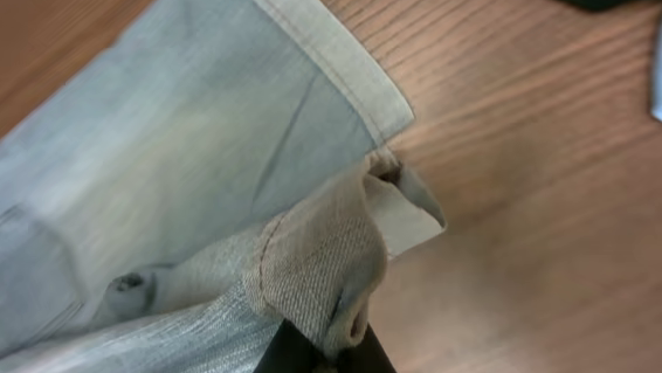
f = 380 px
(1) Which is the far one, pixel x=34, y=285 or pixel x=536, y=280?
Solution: pixel x=34, y=285
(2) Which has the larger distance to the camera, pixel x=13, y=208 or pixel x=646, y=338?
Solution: pixel x=13, y=208
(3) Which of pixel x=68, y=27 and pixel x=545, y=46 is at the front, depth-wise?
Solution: pixel x=545, y=46
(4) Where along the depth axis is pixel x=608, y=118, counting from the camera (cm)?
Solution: 24.7
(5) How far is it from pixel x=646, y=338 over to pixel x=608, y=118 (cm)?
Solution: 14.9
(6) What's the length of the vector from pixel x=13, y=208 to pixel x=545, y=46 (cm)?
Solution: 47.0
